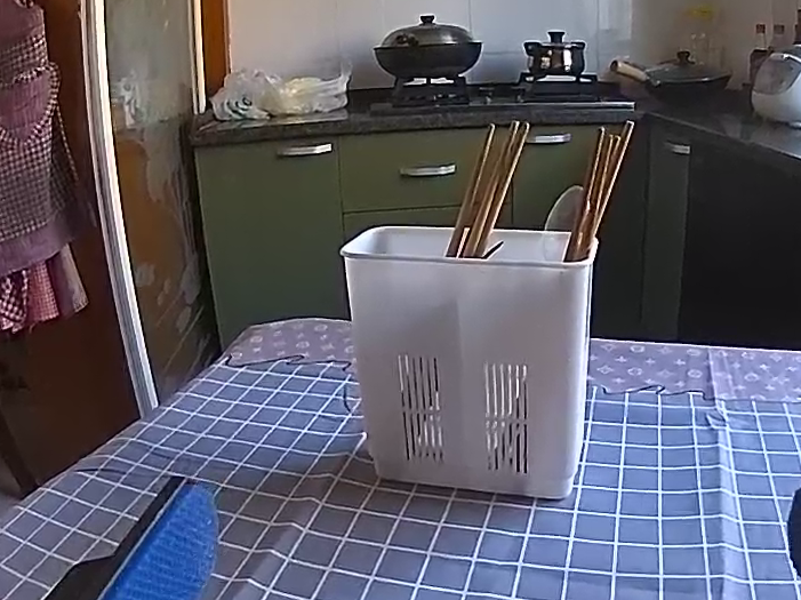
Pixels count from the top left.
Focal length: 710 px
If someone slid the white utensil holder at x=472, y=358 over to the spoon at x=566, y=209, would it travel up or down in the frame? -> Up
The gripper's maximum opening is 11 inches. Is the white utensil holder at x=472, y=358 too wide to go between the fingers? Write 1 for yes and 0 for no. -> 0
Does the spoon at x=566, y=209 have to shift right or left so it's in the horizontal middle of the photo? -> Left
